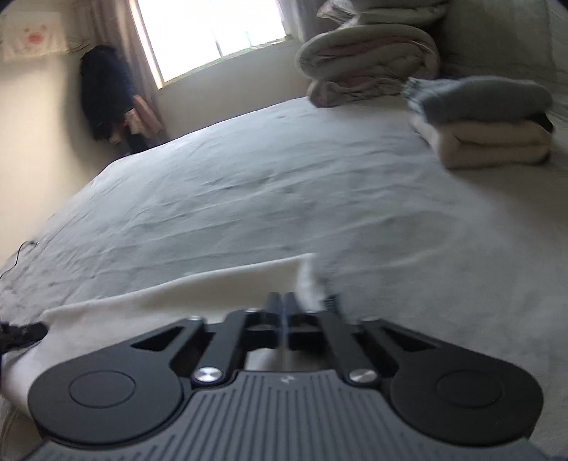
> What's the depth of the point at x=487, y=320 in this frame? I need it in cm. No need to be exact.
11 cm.
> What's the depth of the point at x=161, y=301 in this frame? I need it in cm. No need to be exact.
17 cm.
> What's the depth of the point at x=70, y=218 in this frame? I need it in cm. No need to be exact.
69 cm.
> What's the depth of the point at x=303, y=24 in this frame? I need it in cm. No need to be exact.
160 cm.
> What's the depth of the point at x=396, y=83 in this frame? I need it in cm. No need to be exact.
70 cm.
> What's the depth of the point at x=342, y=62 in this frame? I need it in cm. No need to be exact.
71 cm.
